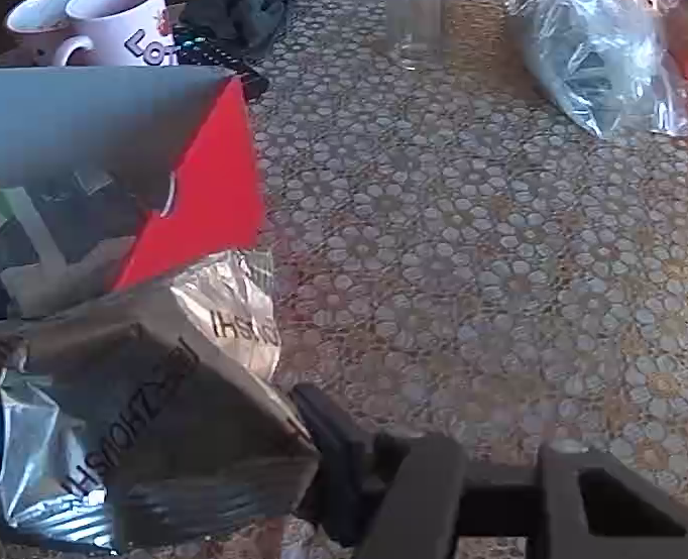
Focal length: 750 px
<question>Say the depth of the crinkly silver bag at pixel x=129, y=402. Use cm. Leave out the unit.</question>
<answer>12.2</answer>
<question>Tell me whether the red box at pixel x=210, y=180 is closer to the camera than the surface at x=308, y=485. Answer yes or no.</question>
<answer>No.</answer>
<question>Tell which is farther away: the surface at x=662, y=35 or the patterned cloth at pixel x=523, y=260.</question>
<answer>surface at x=662, y=35</answer>
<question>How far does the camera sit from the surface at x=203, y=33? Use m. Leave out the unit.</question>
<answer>0.655</answer>
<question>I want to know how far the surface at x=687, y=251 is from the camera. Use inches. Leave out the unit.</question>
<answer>17.8</answer>
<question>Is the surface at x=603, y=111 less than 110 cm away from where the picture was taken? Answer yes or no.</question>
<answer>Yes.</answer>
